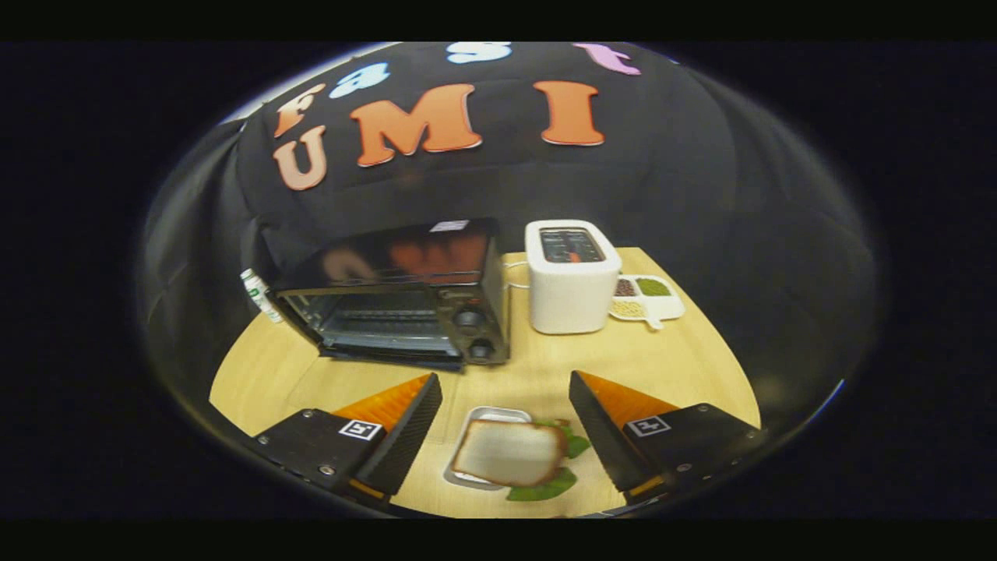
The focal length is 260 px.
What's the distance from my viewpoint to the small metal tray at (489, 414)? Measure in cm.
~28.7 centimeters

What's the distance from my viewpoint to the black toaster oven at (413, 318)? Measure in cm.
~41.9 centimeters

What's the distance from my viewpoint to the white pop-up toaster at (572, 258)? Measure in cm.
~34.4 centimeters

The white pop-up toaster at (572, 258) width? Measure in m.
~0.120 meters

